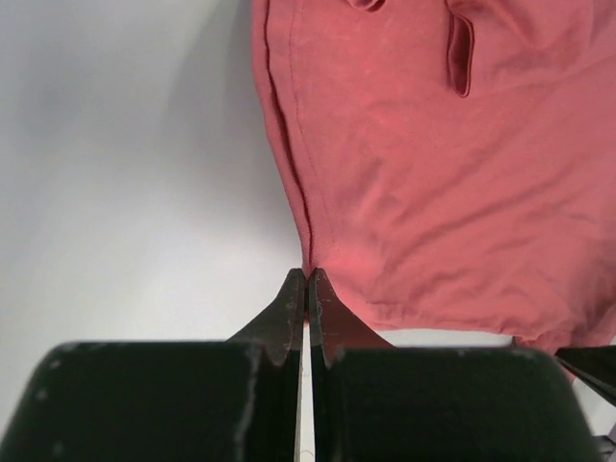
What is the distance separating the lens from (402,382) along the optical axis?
0.101ft

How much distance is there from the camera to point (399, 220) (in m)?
0.251

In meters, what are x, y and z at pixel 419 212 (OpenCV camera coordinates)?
(0.077, -0.013, 0.256)

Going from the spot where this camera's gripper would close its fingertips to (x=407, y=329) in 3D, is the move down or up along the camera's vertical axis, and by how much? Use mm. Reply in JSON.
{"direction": "down", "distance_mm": 65}

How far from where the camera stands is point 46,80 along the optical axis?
15.4 cm

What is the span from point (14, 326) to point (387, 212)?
21.4cm

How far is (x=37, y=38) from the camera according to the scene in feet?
0.489

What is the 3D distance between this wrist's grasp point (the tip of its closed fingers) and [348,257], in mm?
96

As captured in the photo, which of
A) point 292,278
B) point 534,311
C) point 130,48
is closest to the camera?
point 292,278

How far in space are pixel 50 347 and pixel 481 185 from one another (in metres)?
0.288

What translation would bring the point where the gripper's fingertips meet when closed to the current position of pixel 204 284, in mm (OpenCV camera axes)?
(-58, 14, 65)

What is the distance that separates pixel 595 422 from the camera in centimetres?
60.1

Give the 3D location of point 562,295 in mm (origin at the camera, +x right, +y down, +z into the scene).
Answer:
(259, 66, 370)

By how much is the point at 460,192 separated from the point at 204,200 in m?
0.176

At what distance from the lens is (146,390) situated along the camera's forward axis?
31 mm

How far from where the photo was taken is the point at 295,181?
189mm

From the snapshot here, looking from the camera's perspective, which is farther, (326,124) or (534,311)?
(534,311)

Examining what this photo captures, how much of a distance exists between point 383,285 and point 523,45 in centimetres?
17.6

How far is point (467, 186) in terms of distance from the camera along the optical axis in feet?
0.861

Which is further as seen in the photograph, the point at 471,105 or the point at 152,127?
the point at 471,105

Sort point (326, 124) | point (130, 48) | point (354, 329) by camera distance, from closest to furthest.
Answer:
point (354, 329)
point (130, 48)
point (326, 124)

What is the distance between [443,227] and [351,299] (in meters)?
0.085

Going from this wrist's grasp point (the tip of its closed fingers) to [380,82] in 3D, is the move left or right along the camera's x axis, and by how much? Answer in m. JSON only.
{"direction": "right", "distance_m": 0.044}

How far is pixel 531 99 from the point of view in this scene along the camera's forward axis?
9.82 inches

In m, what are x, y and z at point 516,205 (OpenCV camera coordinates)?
(0.166, -0.020, 0.291)

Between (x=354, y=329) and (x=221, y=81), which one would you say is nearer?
(x=354, y=329)

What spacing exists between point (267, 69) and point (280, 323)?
0.141 m
